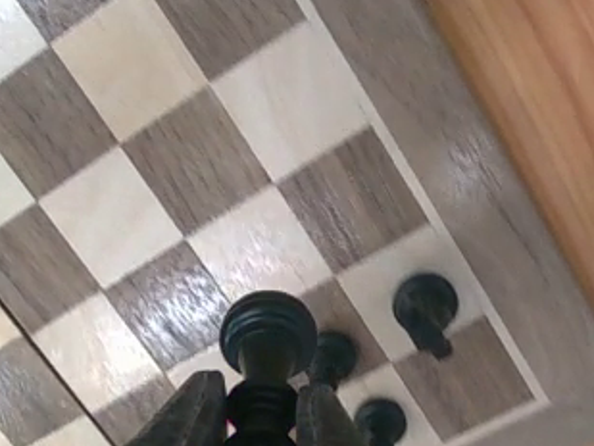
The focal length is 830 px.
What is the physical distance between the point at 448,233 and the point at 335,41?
58mm

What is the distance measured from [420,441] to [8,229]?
0.13 metres

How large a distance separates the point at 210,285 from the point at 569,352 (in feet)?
0.34

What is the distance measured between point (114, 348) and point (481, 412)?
109mm

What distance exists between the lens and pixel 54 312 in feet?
0.79

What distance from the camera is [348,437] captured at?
0.11m

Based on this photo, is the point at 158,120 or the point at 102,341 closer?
the point at 158,120

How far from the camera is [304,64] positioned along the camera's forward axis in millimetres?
212

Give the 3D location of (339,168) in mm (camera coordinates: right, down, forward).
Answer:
(11, -14, 219)

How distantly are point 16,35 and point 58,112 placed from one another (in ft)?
0.07

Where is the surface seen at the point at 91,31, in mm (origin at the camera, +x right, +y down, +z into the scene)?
(-52, -48, 215)

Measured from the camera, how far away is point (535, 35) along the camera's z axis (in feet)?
0.75

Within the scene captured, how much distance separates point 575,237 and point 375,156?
2.77 inches

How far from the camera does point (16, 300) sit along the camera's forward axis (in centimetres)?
23.9

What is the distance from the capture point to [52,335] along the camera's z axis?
0.792ft

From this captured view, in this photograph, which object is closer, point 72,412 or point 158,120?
point 158,120

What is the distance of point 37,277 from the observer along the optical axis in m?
0.24

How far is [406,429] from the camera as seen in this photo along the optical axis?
9.42 inches

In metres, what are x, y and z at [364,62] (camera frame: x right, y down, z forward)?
(0.017, -0.040, 0.211)

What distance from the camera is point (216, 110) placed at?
0.22 metres
